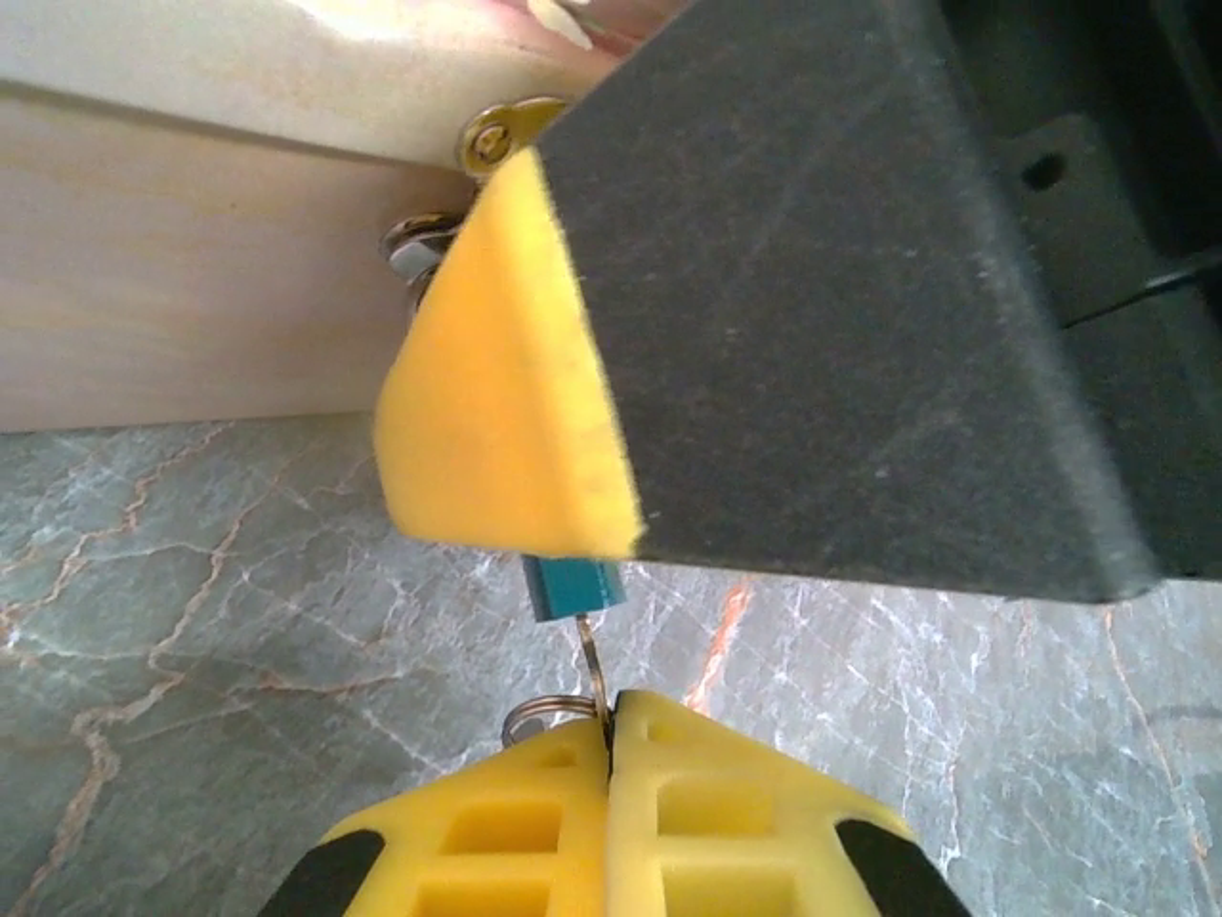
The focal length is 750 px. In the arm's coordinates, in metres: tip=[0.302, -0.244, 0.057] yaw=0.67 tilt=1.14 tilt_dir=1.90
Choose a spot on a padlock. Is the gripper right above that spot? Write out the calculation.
Padlock: at (575, 585)
Where the gripper would land: (611, 738)
Gap right in the image: about -0.014 m
Gap up in the image: about 0.013 m
Image right, in the arm's axes = (cos(yaw), sin(yaw)) = (cos(0.67), sin(0.67)) = (0.784, 0.621)
Image up, in the arm's axes = (-sin(yaw), cos(yaw)) = (-0.621, 0.784)
Move = gap right * image right + gap up * image up = -0.014 * (0.784, 0.621) + 0.013 * (-0.621, 0.784) = (-0.019, 0.001) m
Target = tip + move = (0.302, -0.244) + (-0.019, 0.001) = (0.283, -0.243) m
Length of the move = sqrt((-0.019)^2 + 0.001^2) = 0.019 m
Lined up (within 0.02 m)? 0.019 < 0.02, so yes
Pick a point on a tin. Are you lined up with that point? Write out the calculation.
Tin: at (191, 287)
Where the gripper would land: (611, 738)
Gap right in the image: about -0.060 m
Gap up in the image: about 0.046 m
Image right, in the arm's axes = (cos(yaw), sin(yaw)) = (cos(0.67), sin(0.67)) = (0.784, 0.621)
Image up, in the arm's axes = (-sin(yaw), cos(yaw)) = (-0.621, 0.784)
Move = gap right * image right + gap up * image up = -0.060 * (0.784, 0.621) + 0.046 * (-0.621, 0.784) = (-0.076, -0.001) m
Target = tip + move = (0.302, -0.244) + (-0.076, -0.001) = (0.226, -0.245) m
Length of the move = sqrt((-0.076)^2 + (-0.001)^2) = 0.076 m
Lined up (within 0.02 m)? 0.076 >= 0.02, so no
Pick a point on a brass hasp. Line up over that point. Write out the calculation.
Brass hasp: at (501, 136)
Where the gripper would land: (611, 738)
Gap right in the image: about -0.037 m
Gap up in the image: about 0.051 m
Image right, in the arm's axes = (cos(yaw), sin(yaw)) = (cos(0.67), sin(0.67)) = (0.784, 0.621)
Image up, in the arm's axes = (-sin(yaw), cos(yaw)) = (-0.621, 0.784)
Move = gap right * image right + gap up * image up = -0.037 * (0.784, 0.621) + 0.051 * (-0.621, 0.784) = (-0.061, 0.017) m
Target = tip + move = (0.302, -0.244) + (-0.061, 0.017) = (0.241, -0.227) m
Length of the move = sqrt((-0.061)^2 + 0.017^2) = 0.063 m
Already lined up (within 0.02 m)? 0.063 >= 0.02, so no
